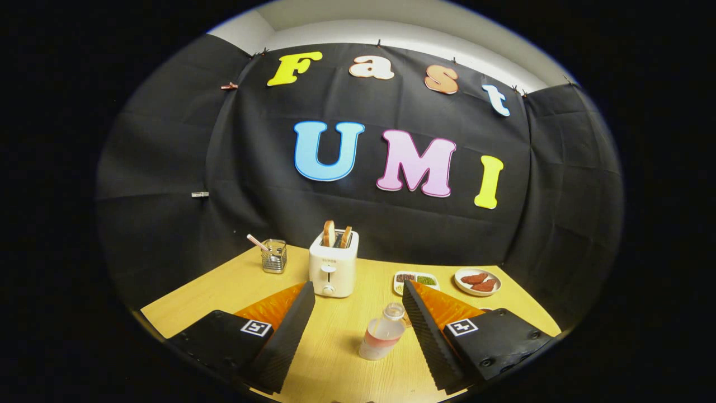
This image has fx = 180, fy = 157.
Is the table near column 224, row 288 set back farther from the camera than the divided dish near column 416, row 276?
No.

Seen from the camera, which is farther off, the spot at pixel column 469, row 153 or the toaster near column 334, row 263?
spot at pixel column 469, row 153

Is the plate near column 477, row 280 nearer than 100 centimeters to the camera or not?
Yes.

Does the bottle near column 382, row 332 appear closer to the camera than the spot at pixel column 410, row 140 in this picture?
Yes.

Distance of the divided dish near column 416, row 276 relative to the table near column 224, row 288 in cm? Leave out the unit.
61.4

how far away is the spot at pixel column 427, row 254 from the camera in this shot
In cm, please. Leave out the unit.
81.8

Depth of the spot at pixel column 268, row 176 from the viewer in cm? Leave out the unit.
73.3

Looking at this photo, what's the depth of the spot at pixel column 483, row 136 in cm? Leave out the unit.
74.7

